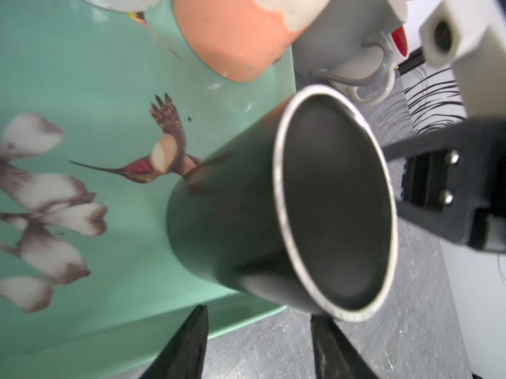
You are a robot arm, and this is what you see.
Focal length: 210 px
(1) Range to the green tray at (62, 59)?
[A] 4.3 in [B] 2.3 in
Solution: A
(2) What's the approach-axis offset to the mug at (239, 34) from the fingertips?
[A] 1.4 in [B] 2.5 in [C] 4.2 in [D] 0.8 in
Solution: C
(3) Relative to the claw's center line in the wrist camera, how far up or down is the mug at (239, 34)?
[A] 4.4 in up [B] 4.4 in down
Solution: A
(4) If you want to line up with the mug at (239, 34), is it a left or a right move?
[A] right [B] left
Solution: B
(5) Based on the hand-eye camera, up or down to aim at the green tray?
[A] down [B] up
Solution: B
(6) Is the green tray on the left or right of the gripper as seen in the photo?
[A] right [B] left
Solution: B
